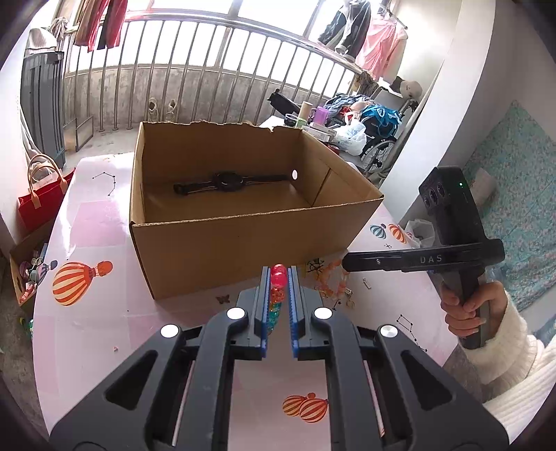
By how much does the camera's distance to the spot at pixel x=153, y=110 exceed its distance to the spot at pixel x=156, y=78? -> around 0.6 ft
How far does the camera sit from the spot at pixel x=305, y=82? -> around 6.2 ft
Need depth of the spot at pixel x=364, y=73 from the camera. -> around 6.2 ft
